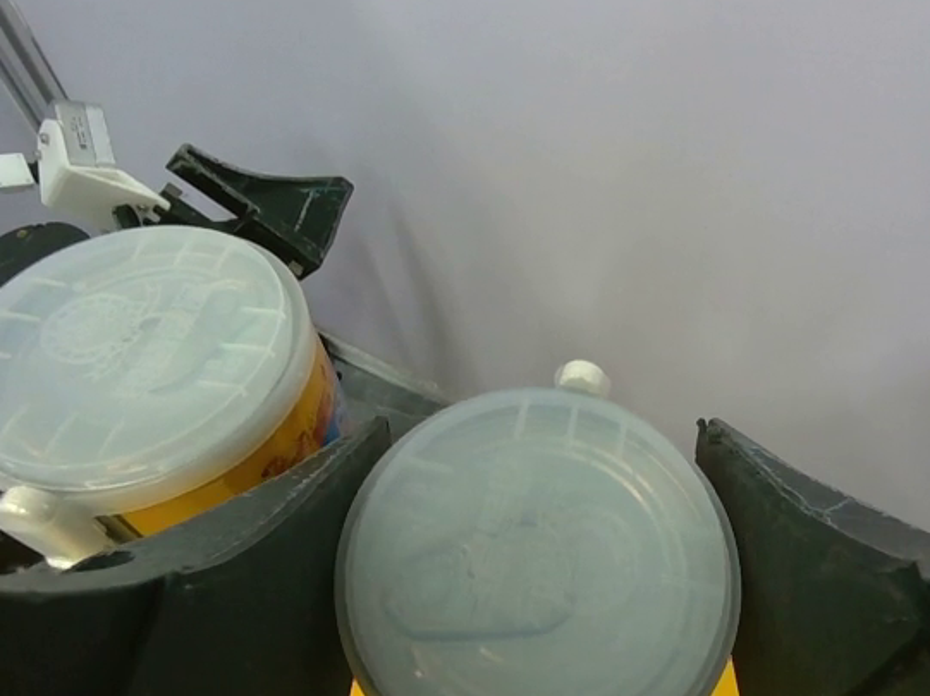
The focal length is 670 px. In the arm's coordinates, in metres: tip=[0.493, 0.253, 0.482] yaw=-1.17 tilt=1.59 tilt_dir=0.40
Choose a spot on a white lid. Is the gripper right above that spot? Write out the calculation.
White lid: pixel (146, 337)
Where the gripper would land: (541, 437)
Offset right in the image ≈ -0.078 m
Offset up in the image ≈ 0.005 m
Image right, in the arm's axes = (cos(yaw), sin(yaw)) = (cos(-1.17), sin(-1.17)) = (0.390, -0.921)
Image up, in the arm's axes = (-sin(yaw), cos(yaw)) = (0.921, 0.390)
Move = offset right × image right + offset up × image up = -0.078 × (0.390, -0.921) + 0.005 × (0.921, 0.390) = (-0.026, 0.074) m
New position = tip + move = (0.493, 0.253) + (-0.026, 0.074) = (0.467, 0.327) m
Length of the move = √((-0.026)² + 0.074²) = 0.078 m
Lined up (within 0.02 m)? 0.078 ≥ 0.02, so no
